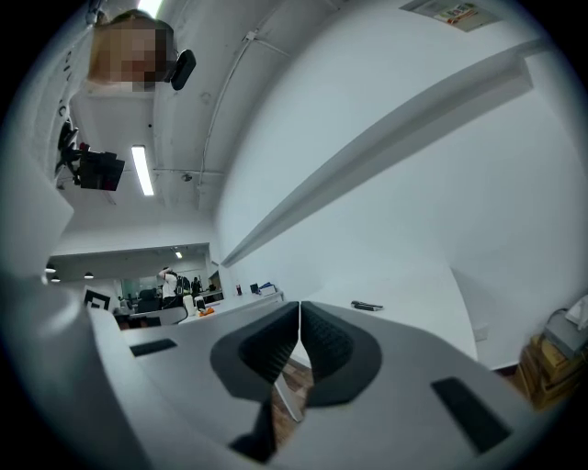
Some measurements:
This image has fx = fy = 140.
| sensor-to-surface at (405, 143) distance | 0.5 m |
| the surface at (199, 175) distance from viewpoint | 2.3 m |
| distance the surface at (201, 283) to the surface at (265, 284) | 5.0 m |
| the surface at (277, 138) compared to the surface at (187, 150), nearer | The surface at (277, 138) |
